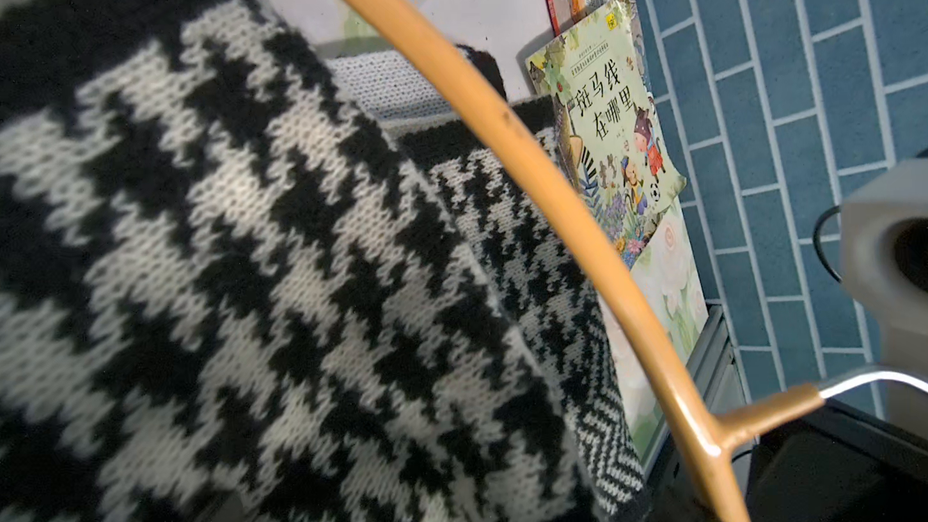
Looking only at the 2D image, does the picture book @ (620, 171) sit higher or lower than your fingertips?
higher
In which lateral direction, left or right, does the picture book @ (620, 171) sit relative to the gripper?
right
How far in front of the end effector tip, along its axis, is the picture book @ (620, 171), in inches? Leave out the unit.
11.9
